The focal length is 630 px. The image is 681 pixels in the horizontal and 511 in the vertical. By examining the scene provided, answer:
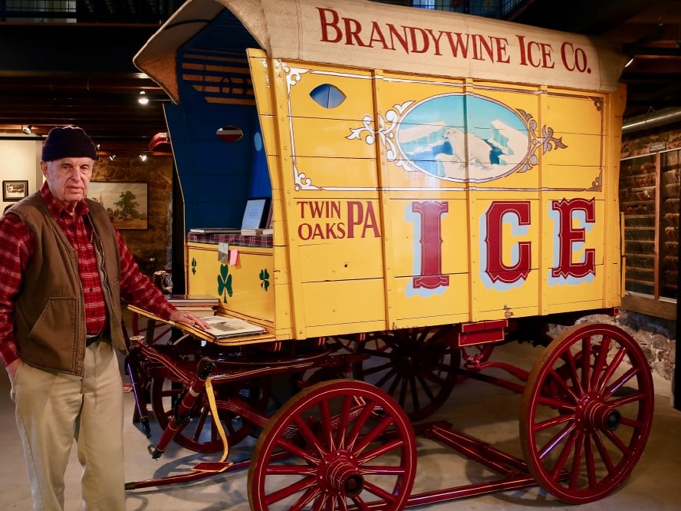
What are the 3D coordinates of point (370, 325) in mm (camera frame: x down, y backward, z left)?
(345, -3122, -149)

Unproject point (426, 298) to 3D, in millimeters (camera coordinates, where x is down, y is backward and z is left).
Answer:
(225, -3303, -445)

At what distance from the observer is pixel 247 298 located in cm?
334

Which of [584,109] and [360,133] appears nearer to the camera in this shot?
[360,133]

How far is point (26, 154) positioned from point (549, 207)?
27.5 feet

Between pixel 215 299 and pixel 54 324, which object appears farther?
pixel 215 299

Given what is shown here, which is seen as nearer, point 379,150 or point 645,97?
point 379,150

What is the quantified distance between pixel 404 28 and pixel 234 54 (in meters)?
1.27

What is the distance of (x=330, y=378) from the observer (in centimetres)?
362

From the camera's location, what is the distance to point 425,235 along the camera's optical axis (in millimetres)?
3289

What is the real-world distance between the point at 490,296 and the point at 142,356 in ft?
6.40

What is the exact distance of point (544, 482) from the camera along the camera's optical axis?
3577 millimetres

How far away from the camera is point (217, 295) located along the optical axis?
3766mm

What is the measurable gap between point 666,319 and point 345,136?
515cm

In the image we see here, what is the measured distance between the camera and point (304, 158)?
294 centimetres

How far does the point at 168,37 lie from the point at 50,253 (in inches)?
69.0

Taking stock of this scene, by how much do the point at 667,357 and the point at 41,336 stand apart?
633 centimetres

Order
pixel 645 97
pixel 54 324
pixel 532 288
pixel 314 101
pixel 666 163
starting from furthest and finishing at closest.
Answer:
pixel 666 163
pixel 645 97
pixel 532 288
pixel 314 101
pixel 54 324

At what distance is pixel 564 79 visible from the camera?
12.4 feet

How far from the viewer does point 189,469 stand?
4232 millimetres

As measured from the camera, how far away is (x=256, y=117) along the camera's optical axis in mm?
4232

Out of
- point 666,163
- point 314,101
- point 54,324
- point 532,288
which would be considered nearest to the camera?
point 54,324

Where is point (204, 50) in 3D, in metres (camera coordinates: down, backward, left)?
(-1.29, -3.93, 0.85)
